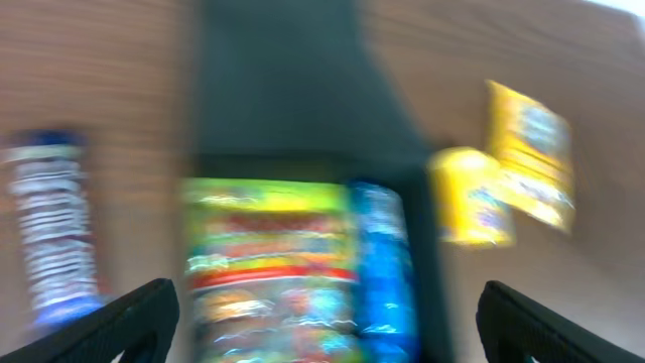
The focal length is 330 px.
To extend this photo's scene beyond the KitKat bar at (x=47, y=188), continuing away from the gripper, should I add canvas on the left or right edge?
Left.
If the KitKat bar at (x=47, y=188) and the yellow packet at (x=476, y=225) were packed in a box in reverse order from how the photo shows them, which side would the KitKat bar at (x=47, y=188) be on, right or left?
Right.
To move the yellow packet at (x=476, y=225) away from the middle of the image, do I slide it left or right?
Right.
